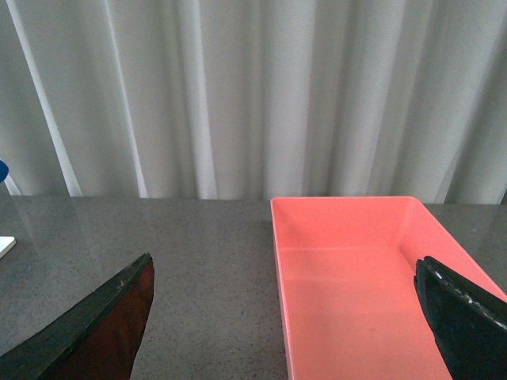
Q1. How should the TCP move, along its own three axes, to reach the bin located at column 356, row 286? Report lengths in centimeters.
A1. 14.7 centimeters right, 29.1 centimeters down, 26.7 centimeters forward.

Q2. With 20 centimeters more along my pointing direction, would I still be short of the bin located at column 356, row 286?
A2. Yep.

